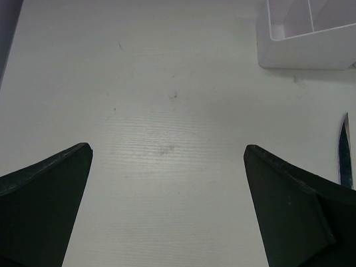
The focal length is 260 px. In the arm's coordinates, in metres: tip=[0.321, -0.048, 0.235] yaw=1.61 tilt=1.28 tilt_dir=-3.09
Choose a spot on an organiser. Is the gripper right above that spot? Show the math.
Organiser: at (312, 43)
Where the gripper would land: (175, 194)
Gap right in the picture: about 0.182 m
Gap up in the picture: about 0.185 m
Picture right, in the arm's axes = (cos(yaw), sin(yaw)) = (cos(1.61), sin(1.61)) = (-0.039, 0.999)
Picture up, in the arm's axes = (-sin(yaw), cos(yaw)) = (-0.999, -0.039)
Move = gap right * picture right + gap up * picture up = 0.182 * (-0.039, 0.999) + 0.185 * (-0.999, -0.039) = (-0.192, 0.175) m
Goal = tip + move = (0.321, -0.048) + (-0.192, 0.175) = (0.129, 0.127) m
Length of the move = sqrt((-0.192)^2 + 0.175^2) = 0.260 m
Lined up (within 0.02 m)? 0.260 >= 0.02, so no
